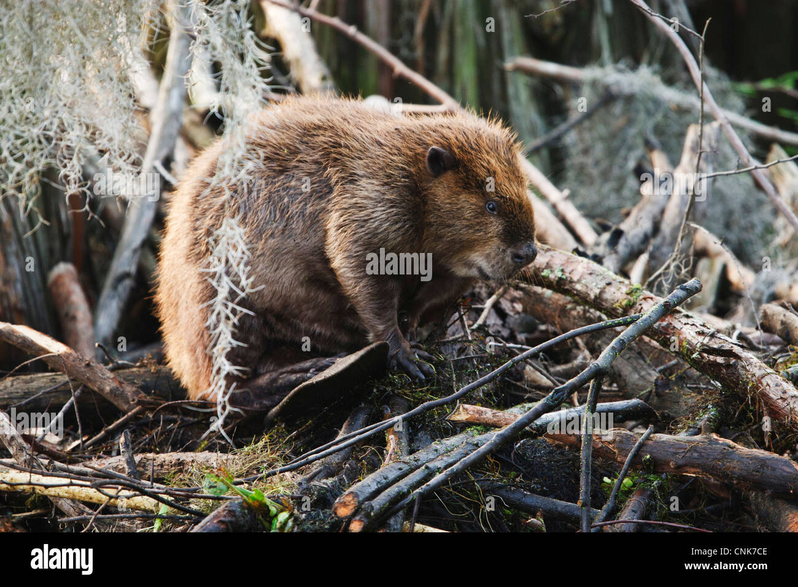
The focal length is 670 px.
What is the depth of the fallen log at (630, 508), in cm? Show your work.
Edges: (650, 488), (613, 532)
Physical span ≈ 21.4 cm
Span in the image = √((650 − 613)² + (532 − 488)²) = 57 px
Depth = focal length × physical span / span in the image = 670 × 21.4 / 57 = 251.5 cm
